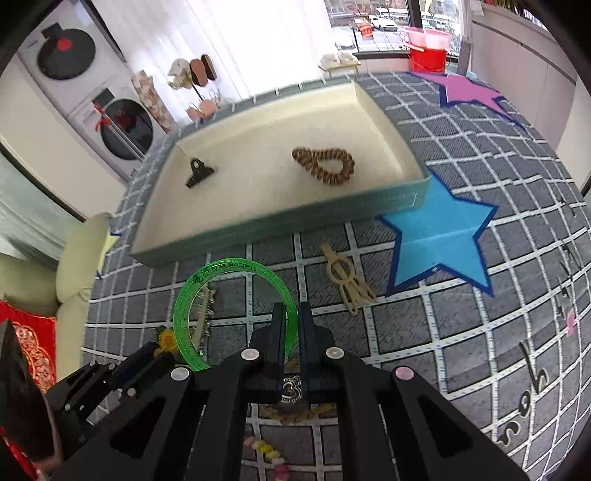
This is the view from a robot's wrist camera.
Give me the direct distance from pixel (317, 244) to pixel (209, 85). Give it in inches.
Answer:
Roughly 74.5 inches.
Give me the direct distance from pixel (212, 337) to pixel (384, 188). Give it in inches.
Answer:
Roughly 6.7 inches.
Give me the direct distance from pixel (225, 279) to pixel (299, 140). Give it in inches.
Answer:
Roughly 6.8 inches.
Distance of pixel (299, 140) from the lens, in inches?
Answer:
Roughly 9.5 inches.
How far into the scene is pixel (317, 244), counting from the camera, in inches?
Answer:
Roughly 6.9 inches.
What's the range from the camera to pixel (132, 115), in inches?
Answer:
Roughly 43.9 inches.
